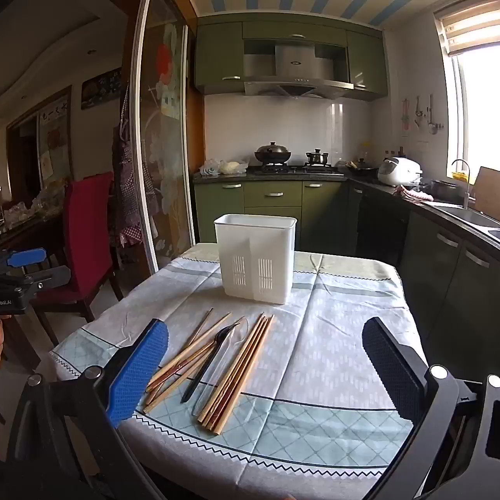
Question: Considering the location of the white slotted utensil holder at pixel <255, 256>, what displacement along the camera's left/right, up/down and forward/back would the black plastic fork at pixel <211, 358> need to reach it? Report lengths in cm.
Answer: right by 6.5 centimeters, then up by 15.3 centimeters, then forward by 9.3 centimeters

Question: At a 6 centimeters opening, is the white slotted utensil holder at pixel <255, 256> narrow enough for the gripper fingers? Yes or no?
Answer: no

